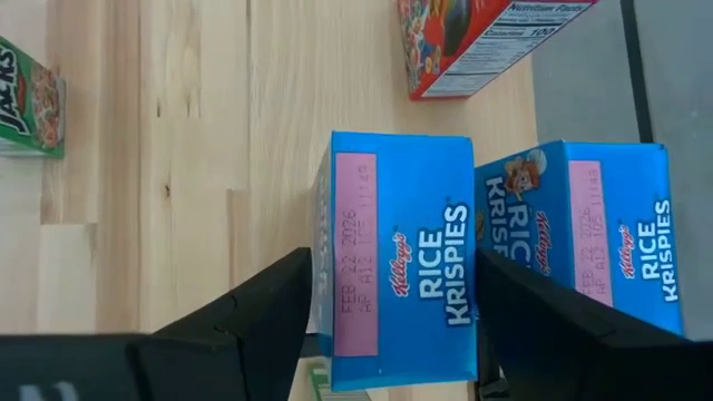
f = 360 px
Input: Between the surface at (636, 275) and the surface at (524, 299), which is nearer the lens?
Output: The surface at (524, 299) is the nearer one.
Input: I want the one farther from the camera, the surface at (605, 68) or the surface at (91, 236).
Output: It would be the surface at (605, 68).
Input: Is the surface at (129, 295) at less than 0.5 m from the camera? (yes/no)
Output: yes
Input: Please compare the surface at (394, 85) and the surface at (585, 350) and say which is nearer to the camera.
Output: The surface at (585, 350).
